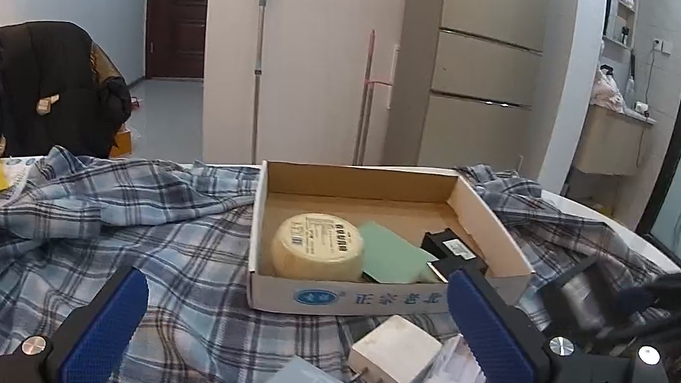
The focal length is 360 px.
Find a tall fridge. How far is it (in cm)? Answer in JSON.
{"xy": [481, 13], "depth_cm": 118.5}
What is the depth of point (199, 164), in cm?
46.5
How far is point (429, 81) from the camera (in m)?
1.34
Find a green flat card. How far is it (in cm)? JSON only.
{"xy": [390, 253], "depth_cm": 32.4}
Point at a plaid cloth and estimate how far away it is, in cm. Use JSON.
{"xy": [63, 273], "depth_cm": 25.6}
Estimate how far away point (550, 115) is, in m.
1.49
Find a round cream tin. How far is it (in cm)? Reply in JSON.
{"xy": [318, 253], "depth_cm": 25.3}
